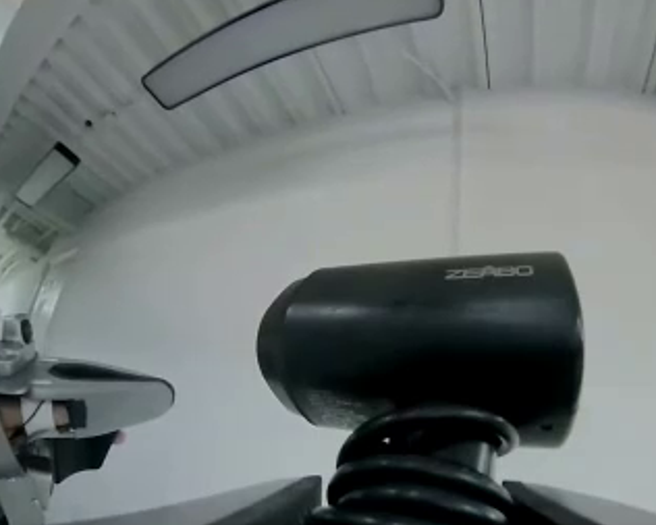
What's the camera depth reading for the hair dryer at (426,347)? 0.10 m
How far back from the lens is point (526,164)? 1.01 m
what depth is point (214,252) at 1.58 m
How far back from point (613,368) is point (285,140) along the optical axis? 1.33 m
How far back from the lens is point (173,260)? 1.76 m
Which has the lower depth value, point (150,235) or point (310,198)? point (310,198)
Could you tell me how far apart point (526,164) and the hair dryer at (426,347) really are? 1.20 m
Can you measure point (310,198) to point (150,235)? 1.28 m
